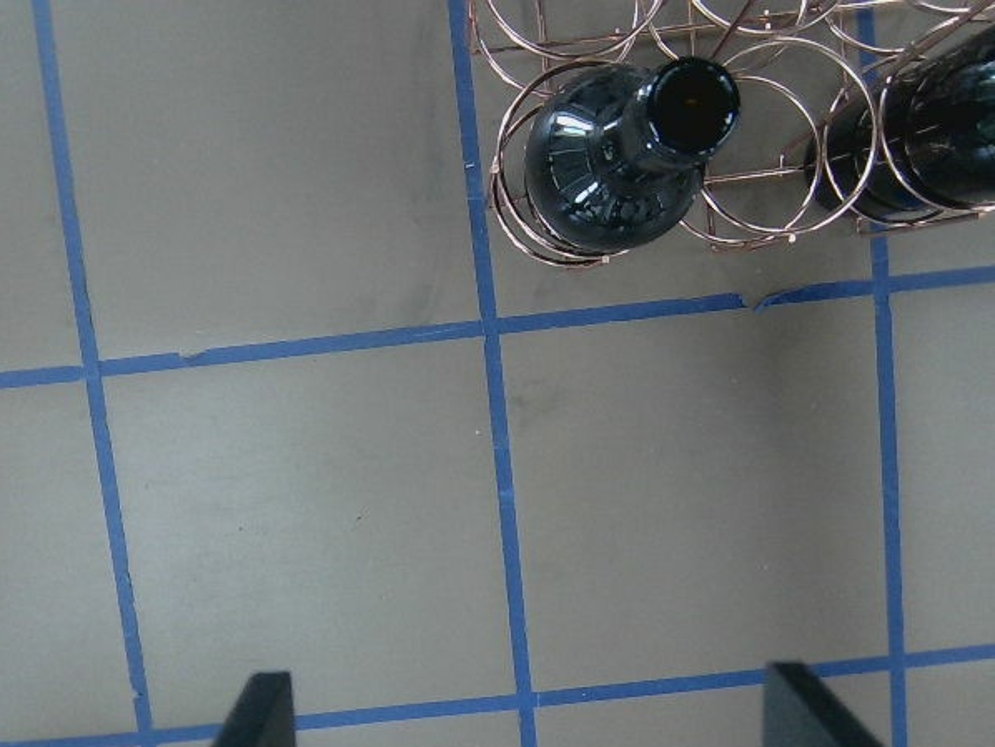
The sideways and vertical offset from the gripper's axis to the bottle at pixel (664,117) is 43 mm right and 132 mm up.
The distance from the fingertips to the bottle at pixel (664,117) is 153 mm.
